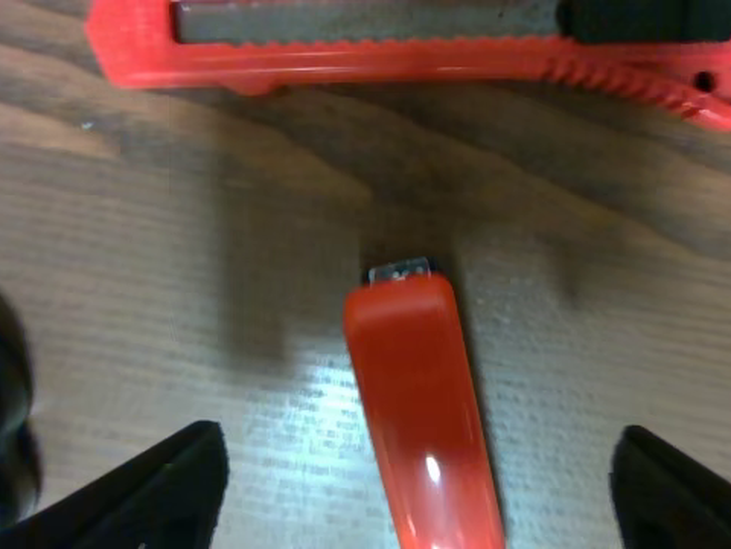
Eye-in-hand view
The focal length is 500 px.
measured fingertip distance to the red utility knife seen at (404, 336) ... 0.028 metres
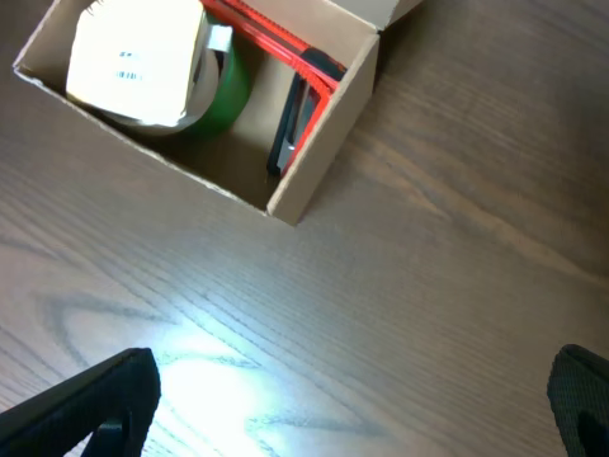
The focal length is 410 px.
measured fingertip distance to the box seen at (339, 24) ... 0.238 metres
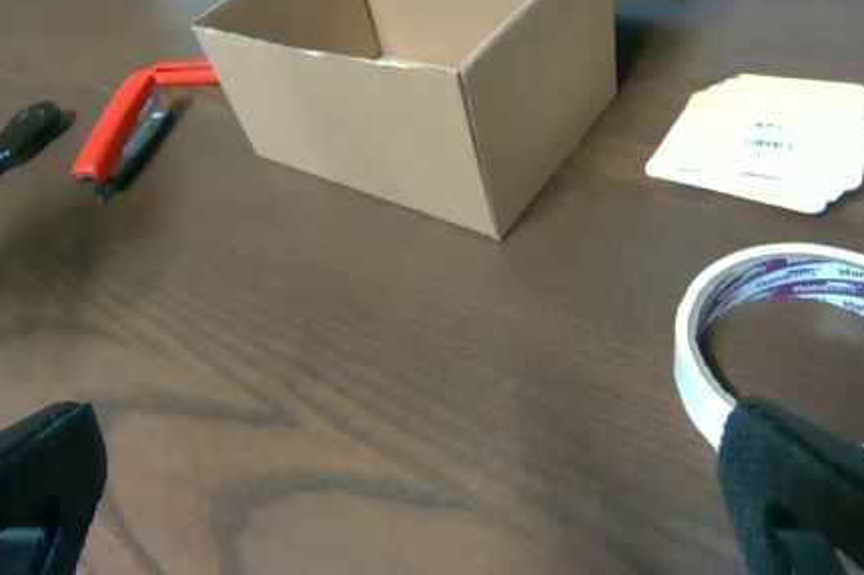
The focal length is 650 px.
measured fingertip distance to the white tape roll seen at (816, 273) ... 0.215 metres
